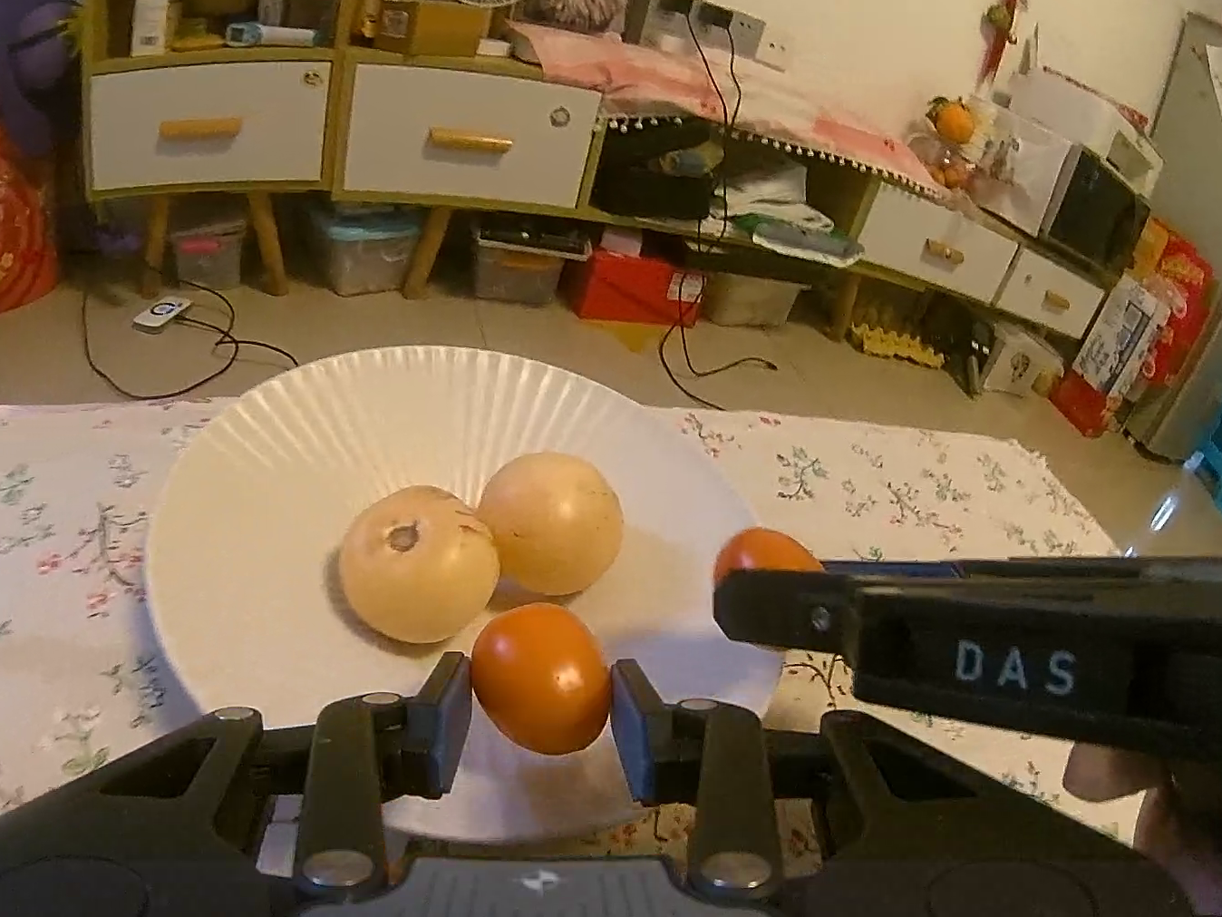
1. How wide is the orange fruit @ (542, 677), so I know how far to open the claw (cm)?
2.9 centimeters.
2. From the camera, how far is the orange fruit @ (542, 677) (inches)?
5.5 inches.
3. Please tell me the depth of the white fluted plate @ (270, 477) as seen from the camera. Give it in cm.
22.8 centimeters.
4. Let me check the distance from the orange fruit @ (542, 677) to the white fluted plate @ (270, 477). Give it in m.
0.140 meters.
